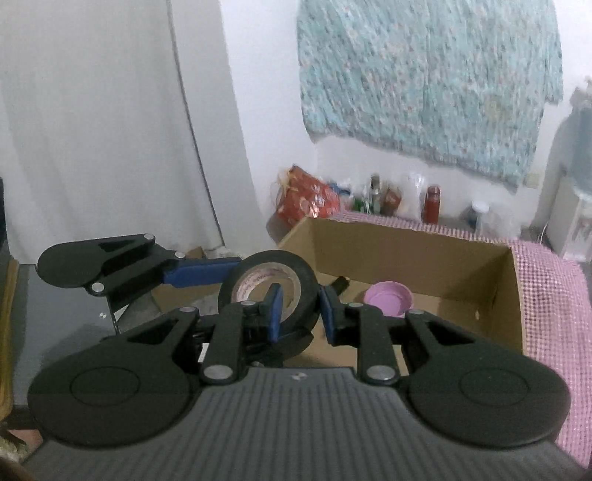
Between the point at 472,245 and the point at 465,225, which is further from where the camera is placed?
the point at 465,225

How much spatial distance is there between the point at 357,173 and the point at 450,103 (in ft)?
2.129

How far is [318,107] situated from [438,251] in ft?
4.043

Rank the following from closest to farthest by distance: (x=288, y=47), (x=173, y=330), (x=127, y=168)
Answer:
(x=173, y=330) → (x=127, y=168) → (x=288, y=47)

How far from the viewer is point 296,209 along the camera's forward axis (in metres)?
1.087

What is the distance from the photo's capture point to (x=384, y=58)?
1093 millimetres

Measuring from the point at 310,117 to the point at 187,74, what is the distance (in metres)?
0.688

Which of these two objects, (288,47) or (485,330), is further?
(288,47)

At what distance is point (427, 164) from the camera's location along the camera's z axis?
4.231ft

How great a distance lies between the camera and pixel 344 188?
55.95 inches

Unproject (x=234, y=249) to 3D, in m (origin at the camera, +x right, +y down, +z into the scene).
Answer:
(-0.345, 0.112, 1.390)

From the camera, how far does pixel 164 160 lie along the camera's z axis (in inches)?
40.35

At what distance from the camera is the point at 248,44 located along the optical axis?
2.923 feet

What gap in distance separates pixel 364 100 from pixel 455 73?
491mm

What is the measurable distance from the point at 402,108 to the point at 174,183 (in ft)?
3.665

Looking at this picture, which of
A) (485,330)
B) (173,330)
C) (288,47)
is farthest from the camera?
(288,47)

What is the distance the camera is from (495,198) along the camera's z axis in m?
1.186

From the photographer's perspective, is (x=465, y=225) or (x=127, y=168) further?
(x=465, y=225)

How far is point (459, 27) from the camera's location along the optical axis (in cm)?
84.3

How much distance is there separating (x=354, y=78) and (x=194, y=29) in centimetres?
79.3

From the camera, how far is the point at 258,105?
3.362 ft

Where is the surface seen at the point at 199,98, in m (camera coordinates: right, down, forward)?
(-0.410, -0.523, 0.981)

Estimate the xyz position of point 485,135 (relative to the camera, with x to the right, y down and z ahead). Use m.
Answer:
(0.887, -0.444, 1.052)
